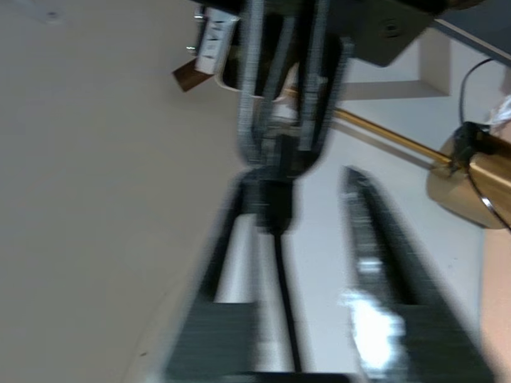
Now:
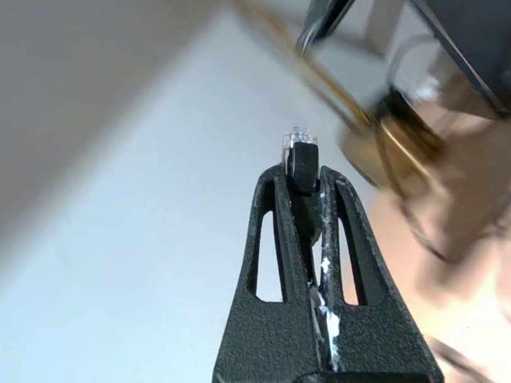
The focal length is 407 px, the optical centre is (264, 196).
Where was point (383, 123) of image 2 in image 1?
[473, 163]
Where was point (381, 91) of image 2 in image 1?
[458, 128]
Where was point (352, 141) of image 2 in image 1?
[443, 187]
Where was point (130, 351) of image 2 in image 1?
out of view
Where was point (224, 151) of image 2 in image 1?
[313, 237]
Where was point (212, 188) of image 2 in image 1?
[312, 279]
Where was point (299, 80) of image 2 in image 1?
[368, 145]
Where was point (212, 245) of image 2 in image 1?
[327, 339]
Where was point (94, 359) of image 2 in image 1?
out of view
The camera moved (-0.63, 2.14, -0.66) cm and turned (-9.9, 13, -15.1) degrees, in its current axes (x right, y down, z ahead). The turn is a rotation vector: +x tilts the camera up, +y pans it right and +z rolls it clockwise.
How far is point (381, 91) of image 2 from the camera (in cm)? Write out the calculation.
Match in image 1: (458, 128)
Lens distortion: small
Corrected for the turn = (458, 128) rotated by (9.9, -13, 15.1) degrees = (378, 102)
Shift in y = 102 − 91 = 11 px
Pixels from centre = 102 − 196 = -94 px
Depth = (focal length × move down − pixels from centre × move ahead) ÷ shift = (407 × 2.14 − (-94) × (-0.66)) ÷ 11 = (870.98 − 62.04) ÷ 11 = 808.94 ÷ 11 = 73.5 cm
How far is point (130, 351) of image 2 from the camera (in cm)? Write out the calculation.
Match in image 1: out of view, so can't triangulate
Depth by eye ≈ 40.5 cm
